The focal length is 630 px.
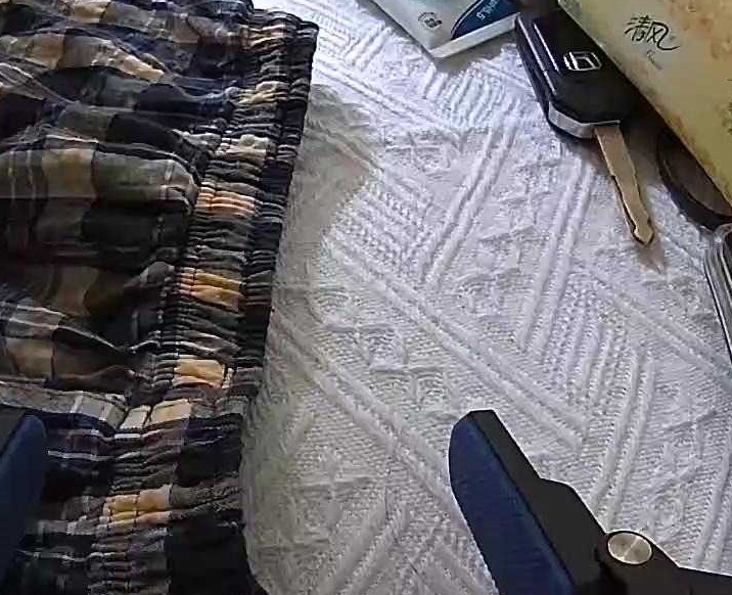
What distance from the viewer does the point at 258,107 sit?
18.9cm

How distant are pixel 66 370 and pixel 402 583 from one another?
9.0 cm

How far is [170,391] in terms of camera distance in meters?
0.131

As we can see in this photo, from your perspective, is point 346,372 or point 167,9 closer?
point 346,372

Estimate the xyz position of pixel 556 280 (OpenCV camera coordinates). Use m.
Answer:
(0.053, -0.004, 0.169)

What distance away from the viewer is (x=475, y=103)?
21.5 cm

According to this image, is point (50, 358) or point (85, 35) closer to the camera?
point (50, 358)

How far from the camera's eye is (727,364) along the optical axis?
151 millimetres

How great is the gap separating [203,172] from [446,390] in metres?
0.088

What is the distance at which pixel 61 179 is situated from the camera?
0.154 meters

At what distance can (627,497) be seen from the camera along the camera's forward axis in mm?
134

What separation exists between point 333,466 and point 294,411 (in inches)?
0.68

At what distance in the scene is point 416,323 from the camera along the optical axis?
0.163 metres

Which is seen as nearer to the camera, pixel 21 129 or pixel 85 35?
pixel 21 129

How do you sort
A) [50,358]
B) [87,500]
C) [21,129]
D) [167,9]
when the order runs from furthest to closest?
[167,9] → [21,129] → [50,358] → [87,500]

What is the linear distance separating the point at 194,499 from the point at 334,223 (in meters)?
0.101

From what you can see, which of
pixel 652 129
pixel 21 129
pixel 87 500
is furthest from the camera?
pixel 652 129

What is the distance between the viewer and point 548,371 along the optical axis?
0.154 metres

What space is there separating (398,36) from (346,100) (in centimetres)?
4.8

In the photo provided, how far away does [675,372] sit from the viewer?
15.1 cm

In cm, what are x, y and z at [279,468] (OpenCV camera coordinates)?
(-1.9, 4.0, 14.1)

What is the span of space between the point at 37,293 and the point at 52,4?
152 mm

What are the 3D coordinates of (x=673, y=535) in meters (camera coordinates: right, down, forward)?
(0.073, 0.055, 0.127)
